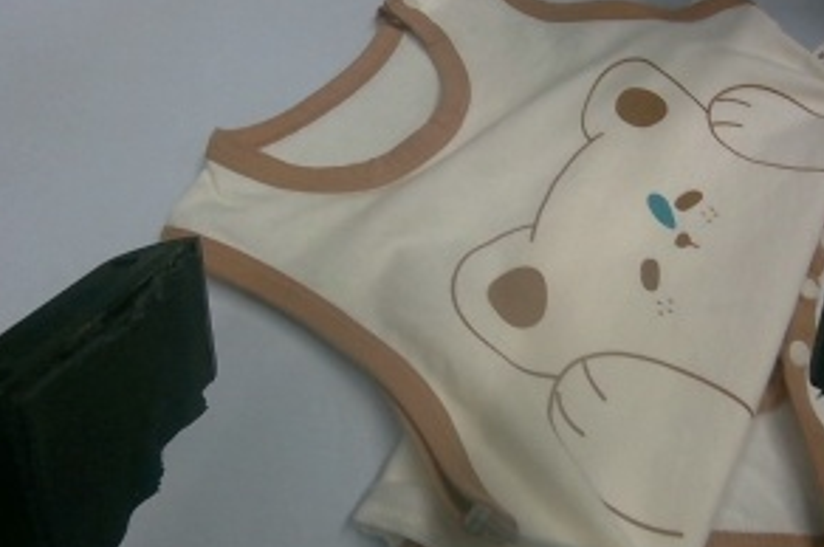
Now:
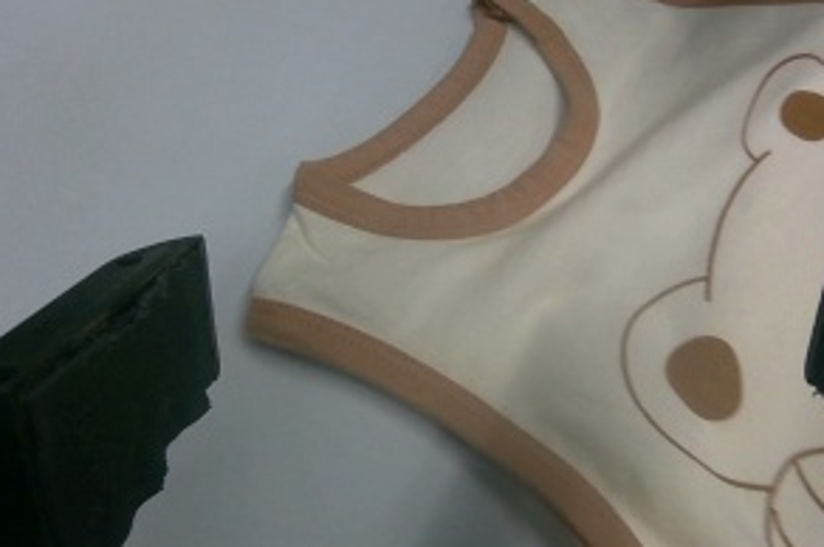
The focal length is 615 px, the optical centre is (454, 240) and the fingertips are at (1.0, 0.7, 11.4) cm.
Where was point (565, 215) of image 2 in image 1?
[428, 176]
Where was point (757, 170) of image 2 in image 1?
[590, 147]
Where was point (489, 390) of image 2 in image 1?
[346, 302]
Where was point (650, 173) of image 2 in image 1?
[500, 146]
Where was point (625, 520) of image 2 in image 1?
[438, 396]
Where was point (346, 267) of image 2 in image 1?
[243, 208]
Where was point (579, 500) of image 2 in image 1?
[401, 377]
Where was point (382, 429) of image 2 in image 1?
[258, 328]
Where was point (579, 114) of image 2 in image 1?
[452, 102]
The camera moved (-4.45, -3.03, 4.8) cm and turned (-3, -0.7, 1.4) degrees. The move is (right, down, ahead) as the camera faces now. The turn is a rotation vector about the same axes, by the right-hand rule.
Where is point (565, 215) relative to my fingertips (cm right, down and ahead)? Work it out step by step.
Match in image 1: (428, 176)
Lens distortion: small
Corrected for the turn = (428, 176) rotated by (3, 0.7, -1.4) degrees = (433, 144)
Shift in x = 433 - 565 = -132 px
Pixels from centre = 433 - 454 = -21 px
Depth = (focal length · move right - pixels from centre · move ahead) / shift = (615 · (-4.45) - (-21) · 4.8) / (-132) = (-2736.75 - (-100.8)) / (-132) = -2635.95 / (-132) = 20.0 cm
Right of the camera = (x - centre x) · depth / focal length = (565 - 454) · 20.0 / 615 = 3.6 cm
Down from the camera = (y - centre y) · depth / focal length = (215 - 240) · 20.0 / 615 = -0.8 cm
From the fingertips = (right, down, depth) - fingertips = (3.6, -0.8, 20.0) - (1.0, 0.7, 11.4) = (2.6, -1.5, 8.6) cm
Would closing now pinch that exact spot? no
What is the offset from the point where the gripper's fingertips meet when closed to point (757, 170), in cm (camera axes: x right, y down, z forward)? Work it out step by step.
Match in image 1: (590, 147)
Lens distortion: small
Corrected for the turn = (590, 147) rotated by (3, 0.7, -1.4) degrees = (596, 110)
Shift in x = 596 - 757 = -161 px
Pixels from centre = 596 - 454 = 142 px
Depth = (focal length · move right - pixels from centre · move ahead) / shift = (615 · (-4.45) - 142 · 4.8) / (-161) = (-2736.75 - 681.6) / (-161) = -3418.35 / (-161) = 21.2 cm
Right of the camera = (x - centre x) · depth / focal length = (757 - 454) · 21.2 / 615 = 10.4 cm
Down from the camera = (y - centre y) · depth / focal length = (170 - 240) · 21.2 / 615 = -2.4 cm
From the fingertips = (right, down, depth) - fingertips = (10.4, -2.4, 21.2) - (1.0, 0.7, 11.4) = (9.4, -3.1, 9.8) cm
Would closing now pinch that exact spot? no
